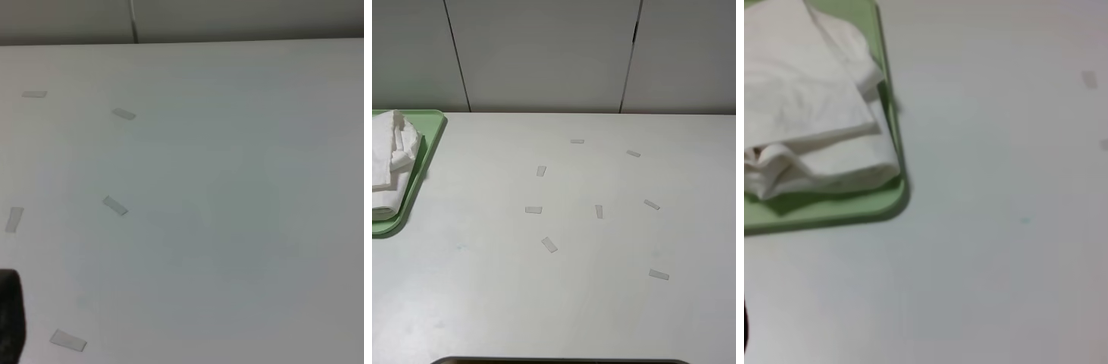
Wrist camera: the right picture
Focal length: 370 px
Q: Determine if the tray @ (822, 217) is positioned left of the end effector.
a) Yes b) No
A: a) Yes
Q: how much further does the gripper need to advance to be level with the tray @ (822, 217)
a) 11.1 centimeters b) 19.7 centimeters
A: b) 19.7 centimeters
